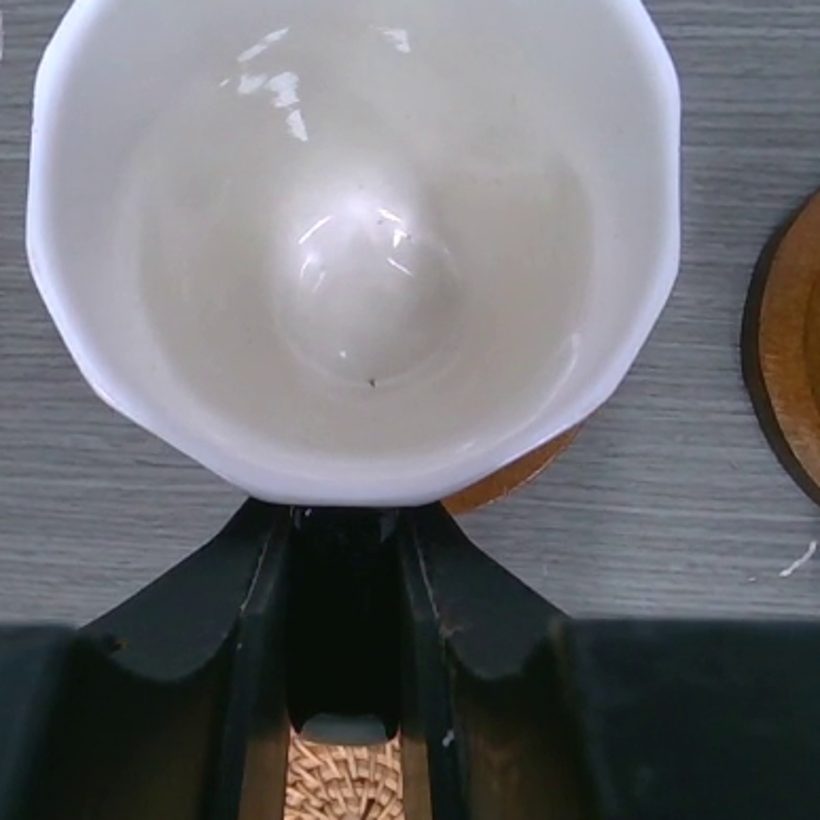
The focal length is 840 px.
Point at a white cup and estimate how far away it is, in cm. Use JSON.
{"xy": [352, 227], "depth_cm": 13.7}
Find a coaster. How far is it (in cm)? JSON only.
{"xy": [804, 414], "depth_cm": 20.2}
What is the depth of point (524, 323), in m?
0.119
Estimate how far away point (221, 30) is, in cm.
11.2
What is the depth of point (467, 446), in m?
0.100
